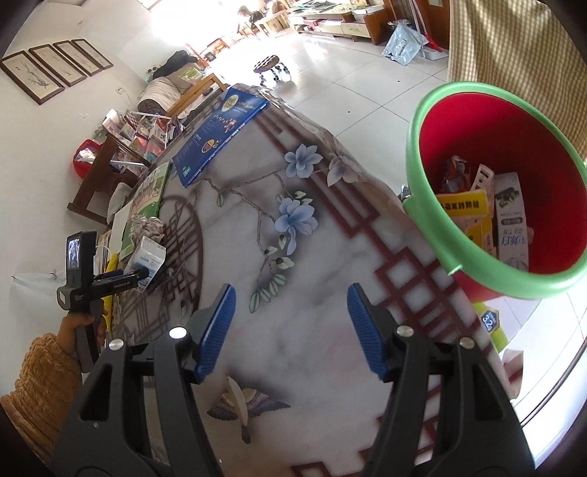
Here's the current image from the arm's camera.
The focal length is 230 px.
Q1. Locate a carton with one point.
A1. column 147, row 257

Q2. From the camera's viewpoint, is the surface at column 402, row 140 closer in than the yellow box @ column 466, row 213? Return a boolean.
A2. False

